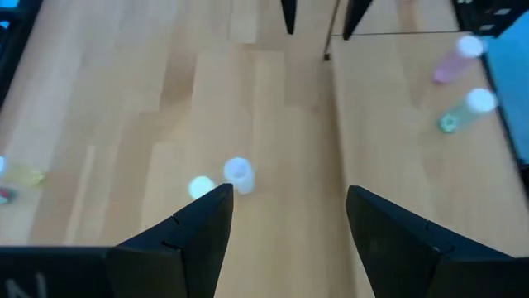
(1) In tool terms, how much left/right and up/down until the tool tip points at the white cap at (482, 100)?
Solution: Right: 20.7 cm, up: 1.2 cm.
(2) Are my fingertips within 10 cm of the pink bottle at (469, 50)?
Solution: No.
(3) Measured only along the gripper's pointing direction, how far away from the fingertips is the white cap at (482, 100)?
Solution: 17.3 cm.
